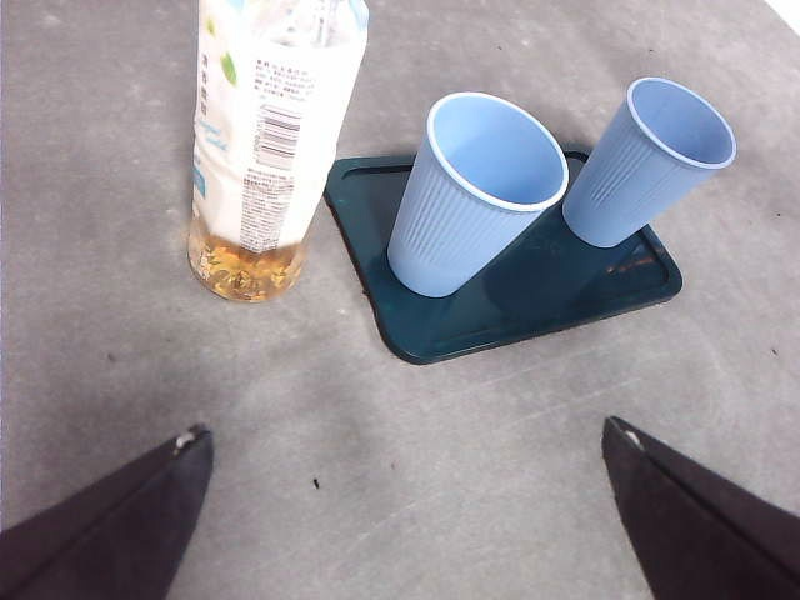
(1) can u tell if the bottle at (x=279, y=61) is left or right of gripper
Solution: left
(2) If I wanted my jaws lined up with the tray at (x=551, y=281), how far would I slide sideways?
Solution: 0.104 m right
(3) What advance is still needed to bring the fingertips level with the tray at (x=551, y=281)?
Solution: 0.293 m
(4) 0.2 m forward along the gripper axis — would that still leave it short of the bottle at (x=279, y=61)? Reply YES or NO.
Solution: NO
